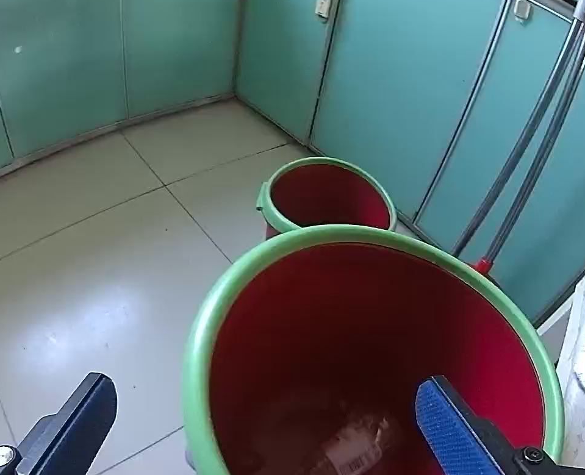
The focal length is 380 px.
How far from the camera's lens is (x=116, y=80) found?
103.4cm

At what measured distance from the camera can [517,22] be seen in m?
0.56

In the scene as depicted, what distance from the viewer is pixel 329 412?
1.213ft

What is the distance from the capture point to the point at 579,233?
0.63 m

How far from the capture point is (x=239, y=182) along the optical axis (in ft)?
3.52

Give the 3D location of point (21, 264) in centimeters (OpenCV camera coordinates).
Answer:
(-65.9, 5.4, 74.0)

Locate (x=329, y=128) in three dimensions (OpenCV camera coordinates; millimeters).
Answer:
(113, -331, 1103)

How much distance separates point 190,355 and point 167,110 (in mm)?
1256

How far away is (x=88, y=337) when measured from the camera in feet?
2.16

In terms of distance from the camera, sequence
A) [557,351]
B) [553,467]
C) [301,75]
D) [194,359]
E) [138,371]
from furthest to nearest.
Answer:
[301,75], [138,371], [557,351], [194,359], [553,467]

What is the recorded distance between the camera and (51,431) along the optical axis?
6.6cm

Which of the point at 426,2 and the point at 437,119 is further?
the point at 437,119

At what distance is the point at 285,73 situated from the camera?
44.73 inches

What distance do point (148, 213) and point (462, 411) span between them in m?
0.94

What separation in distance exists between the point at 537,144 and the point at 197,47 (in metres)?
1.08

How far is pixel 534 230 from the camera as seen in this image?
72.3cm

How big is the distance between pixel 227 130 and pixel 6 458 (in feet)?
4.25

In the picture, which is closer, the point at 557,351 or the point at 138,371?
the point at 557,351

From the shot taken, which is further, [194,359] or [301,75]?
[301,75]

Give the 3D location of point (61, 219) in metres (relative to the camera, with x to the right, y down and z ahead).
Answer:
(-0.608, -0.059, 0.860)

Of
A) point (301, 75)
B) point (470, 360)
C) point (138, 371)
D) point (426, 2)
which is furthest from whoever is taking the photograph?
point (301, 75)

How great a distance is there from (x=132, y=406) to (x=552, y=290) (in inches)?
36.88

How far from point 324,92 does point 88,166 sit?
74.6 cm
